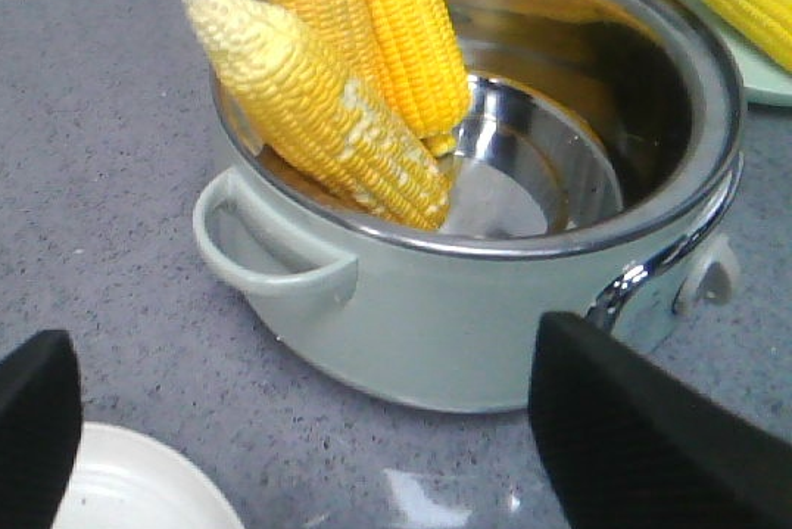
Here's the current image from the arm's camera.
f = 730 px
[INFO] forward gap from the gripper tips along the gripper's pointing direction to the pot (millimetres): 261
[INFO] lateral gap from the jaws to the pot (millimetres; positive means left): -158
